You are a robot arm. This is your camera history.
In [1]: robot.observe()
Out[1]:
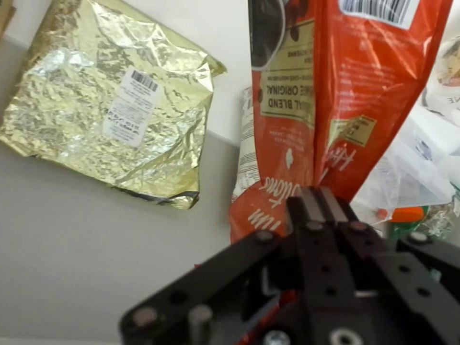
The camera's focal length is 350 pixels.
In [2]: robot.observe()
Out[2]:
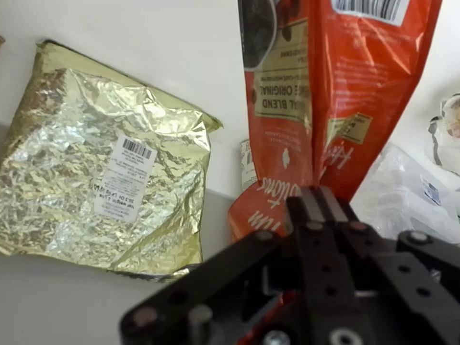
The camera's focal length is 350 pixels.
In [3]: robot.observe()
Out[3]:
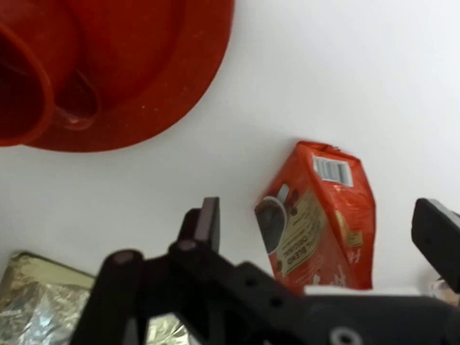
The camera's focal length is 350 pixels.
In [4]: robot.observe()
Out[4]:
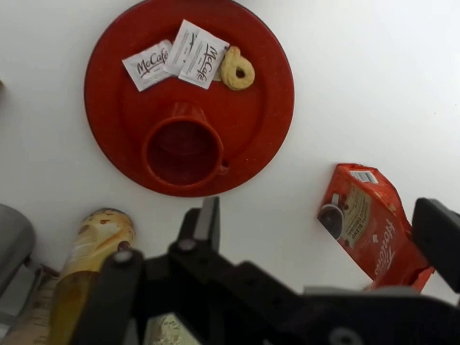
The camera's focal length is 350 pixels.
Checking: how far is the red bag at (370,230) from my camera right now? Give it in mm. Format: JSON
{"estimate_mm": 395}
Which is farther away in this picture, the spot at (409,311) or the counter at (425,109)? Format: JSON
{"estimate": "counter at (425,109)"}
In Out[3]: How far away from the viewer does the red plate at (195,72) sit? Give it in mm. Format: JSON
{"estimate_mm": 276}
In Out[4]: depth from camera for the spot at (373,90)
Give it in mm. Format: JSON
{"estimate_mm": 473}
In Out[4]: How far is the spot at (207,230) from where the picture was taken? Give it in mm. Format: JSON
{"estimate_mm": 128}
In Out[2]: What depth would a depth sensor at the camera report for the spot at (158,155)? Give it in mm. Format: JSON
{"estimate_mm": 511}
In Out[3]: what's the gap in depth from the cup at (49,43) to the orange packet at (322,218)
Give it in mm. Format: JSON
{"estimate_mm": 45}
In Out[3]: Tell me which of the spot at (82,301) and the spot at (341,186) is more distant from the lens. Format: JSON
{"estimate": "spot at (82,301)"}
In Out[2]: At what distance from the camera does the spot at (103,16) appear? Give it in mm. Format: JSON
{"estimate_mm": 400}
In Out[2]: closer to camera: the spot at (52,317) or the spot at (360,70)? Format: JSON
{"estimate": "spot at (360,70)"}
